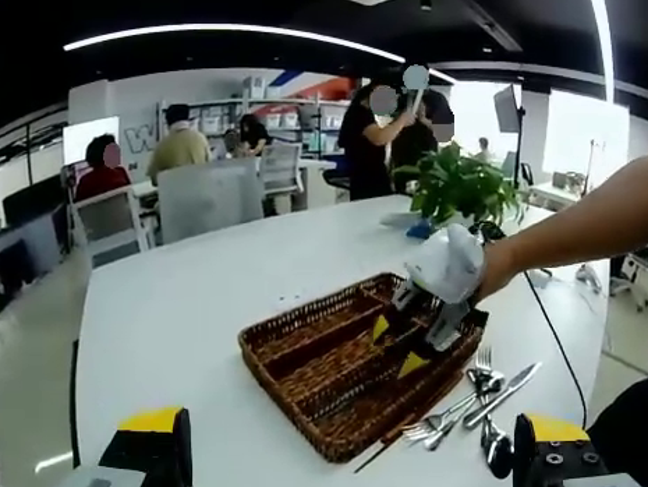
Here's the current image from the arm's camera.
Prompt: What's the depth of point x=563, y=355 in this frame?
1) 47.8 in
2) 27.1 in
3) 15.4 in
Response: 3

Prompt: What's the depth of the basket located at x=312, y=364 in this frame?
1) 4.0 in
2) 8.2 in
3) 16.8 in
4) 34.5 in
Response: 3

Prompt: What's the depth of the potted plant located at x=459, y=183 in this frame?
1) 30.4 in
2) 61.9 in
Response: 1

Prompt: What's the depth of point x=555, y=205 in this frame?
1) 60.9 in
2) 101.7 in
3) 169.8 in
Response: 2

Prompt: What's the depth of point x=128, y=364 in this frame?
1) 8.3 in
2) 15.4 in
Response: 2

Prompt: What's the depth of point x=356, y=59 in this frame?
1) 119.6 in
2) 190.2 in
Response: 2

